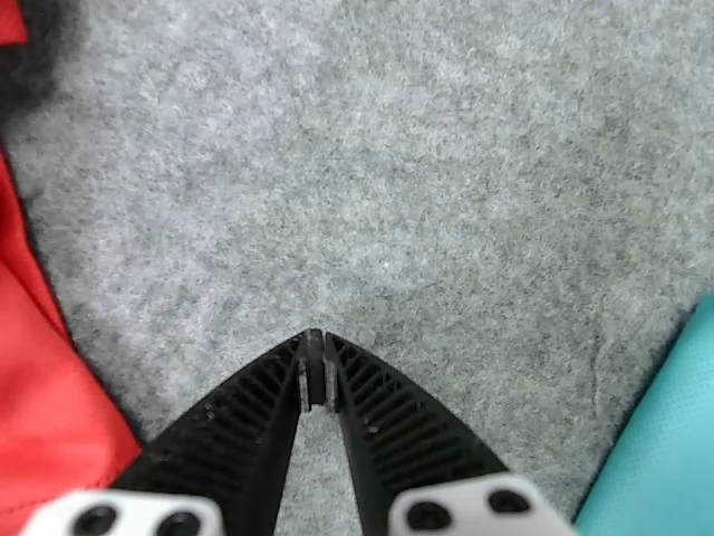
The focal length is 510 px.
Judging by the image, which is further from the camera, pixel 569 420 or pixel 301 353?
pixel 569 420

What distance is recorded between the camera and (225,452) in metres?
0.087

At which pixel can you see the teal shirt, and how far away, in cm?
(669, 446), 14.2 cm

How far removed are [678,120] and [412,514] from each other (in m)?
0.146

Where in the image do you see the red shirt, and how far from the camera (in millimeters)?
[44, 403], 121 millimeters

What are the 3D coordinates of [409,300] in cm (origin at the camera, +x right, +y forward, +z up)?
(1.9, 14.7, -1.1)

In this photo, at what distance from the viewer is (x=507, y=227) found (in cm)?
14.9

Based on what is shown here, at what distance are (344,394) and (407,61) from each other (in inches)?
3.79

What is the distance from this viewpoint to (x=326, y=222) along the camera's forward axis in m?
0.144

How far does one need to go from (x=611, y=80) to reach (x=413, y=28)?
6.2 cm

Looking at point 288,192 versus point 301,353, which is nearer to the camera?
point 301,353

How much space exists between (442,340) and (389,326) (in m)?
0.016

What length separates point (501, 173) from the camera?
14.9cm

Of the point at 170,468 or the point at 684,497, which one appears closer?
the point at 170,468

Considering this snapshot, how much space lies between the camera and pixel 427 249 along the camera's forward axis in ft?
0.483

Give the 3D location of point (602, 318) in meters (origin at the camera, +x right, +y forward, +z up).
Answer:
(0.077, 0.152, -0.017)

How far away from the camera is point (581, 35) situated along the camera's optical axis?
0.152 meters

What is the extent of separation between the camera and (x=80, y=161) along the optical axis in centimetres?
13.8

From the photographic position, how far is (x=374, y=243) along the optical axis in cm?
14.6
